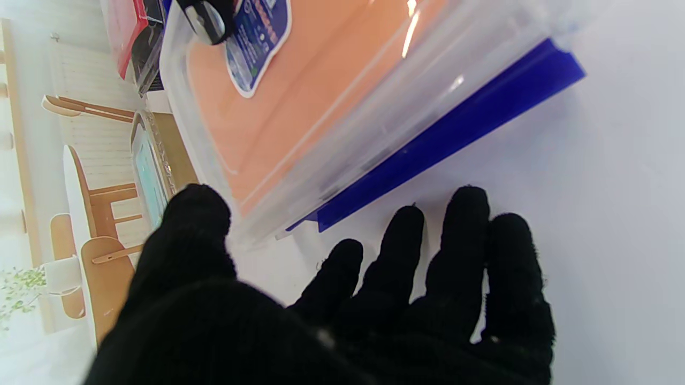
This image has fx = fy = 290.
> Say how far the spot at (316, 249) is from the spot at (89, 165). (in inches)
17.8 in.
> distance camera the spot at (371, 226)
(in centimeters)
19.2 cm.
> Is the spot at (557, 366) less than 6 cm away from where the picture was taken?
No.
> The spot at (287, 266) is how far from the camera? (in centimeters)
27.3 cm.
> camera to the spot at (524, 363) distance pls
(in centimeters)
7.2 cm.
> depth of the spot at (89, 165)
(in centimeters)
46.1 cm.
